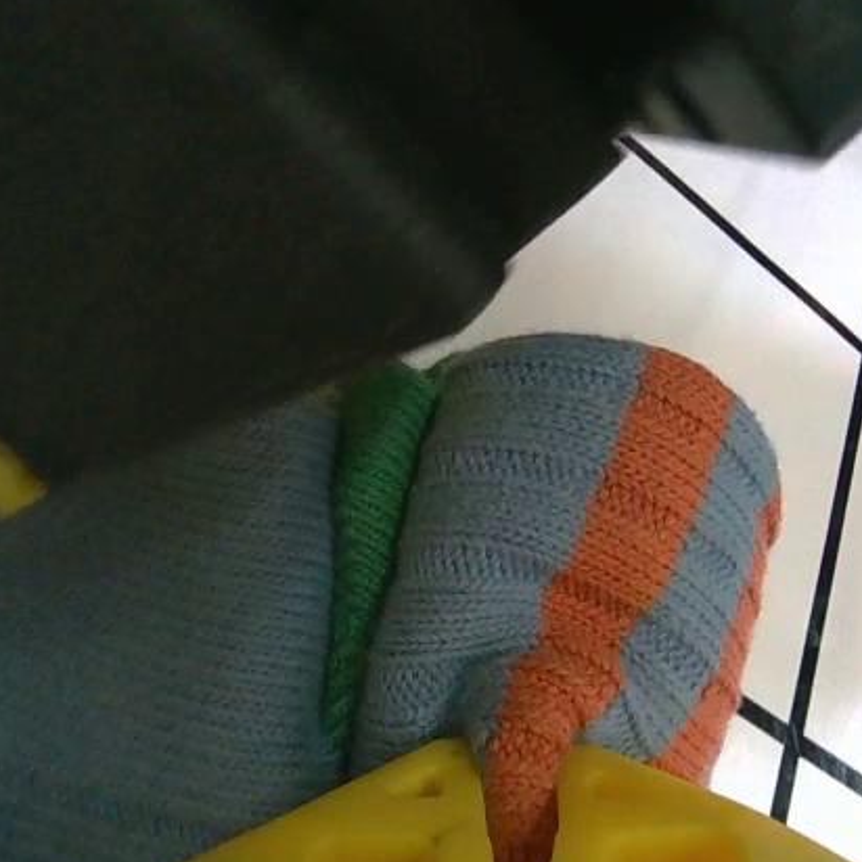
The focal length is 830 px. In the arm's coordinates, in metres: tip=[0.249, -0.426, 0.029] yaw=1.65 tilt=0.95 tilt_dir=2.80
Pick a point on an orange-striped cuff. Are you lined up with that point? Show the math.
Orange-striped cuff: at (653, 507)
Spot straight below the gripper: (410, 795)
Offset right in the picture ≈ 0.007 m
Offset up in the picture ≈ 0.029 m
Picture right, in the arm's axes = (cos(yaw), sin(yaw)) = (cos(1.65), sin(1.65)) = (-0.079, 0.997)
Picture up, in the arm's axes = (-sin(yaw), cos(yaw)) = (-0.997, -0.079)
Move = offset right × picture right + offset up × picture up = 0.007 × (-0.079, 0.997) + 0.029 × (-0.997, -0.079) = (-0.029, 0.005) m
New position = tip + move = (0.249, -0.426) + (-0.029, 0.005) = (0.220, -0.421) m
Distance to move = √((-0.029)² + 0.005²) = 0.029 m
Lined up (within 0.02 m)? 0.029 ≥ 0.02, so no
